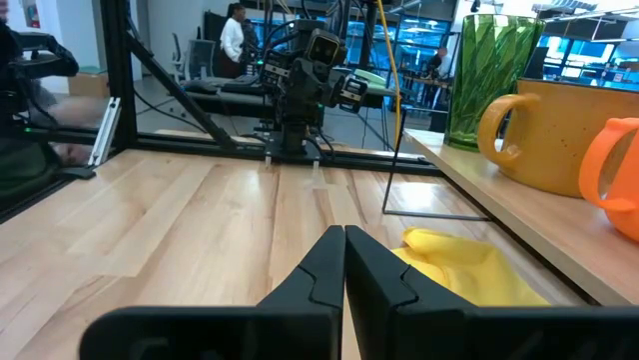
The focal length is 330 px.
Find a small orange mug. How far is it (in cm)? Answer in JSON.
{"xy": [620, 204], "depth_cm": 21.7}
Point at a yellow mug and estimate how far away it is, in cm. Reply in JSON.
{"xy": [562, 111], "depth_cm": 27.8}
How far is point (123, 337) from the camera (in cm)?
3.6
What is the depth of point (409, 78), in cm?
500.0
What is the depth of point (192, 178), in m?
0.59
